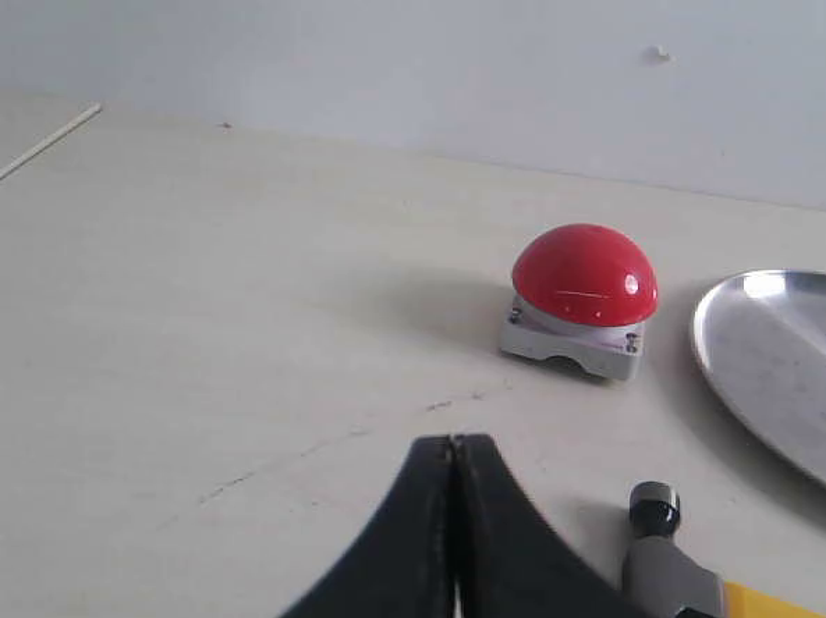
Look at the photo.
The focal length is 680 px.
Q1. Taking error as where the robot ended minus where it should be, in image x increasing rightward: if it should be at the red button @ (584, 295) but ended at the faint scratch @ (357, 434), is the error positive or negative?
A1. negative

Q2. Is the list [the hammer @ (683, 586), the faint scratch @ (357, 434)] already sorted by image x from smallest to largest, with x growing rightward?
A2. no

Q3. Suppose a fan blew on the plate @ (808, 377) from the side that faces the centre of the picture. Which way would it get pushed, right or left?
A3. right

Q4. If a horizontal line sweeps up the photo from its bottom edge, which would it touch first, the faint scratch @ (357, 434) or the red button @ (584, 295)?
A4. the faint scratch

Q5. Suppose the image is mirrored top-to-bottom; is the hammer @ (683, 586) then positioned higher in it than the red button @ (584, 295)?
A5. yes

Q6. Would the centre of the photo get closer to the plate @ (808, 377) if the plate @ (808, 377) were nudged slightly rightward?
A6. no

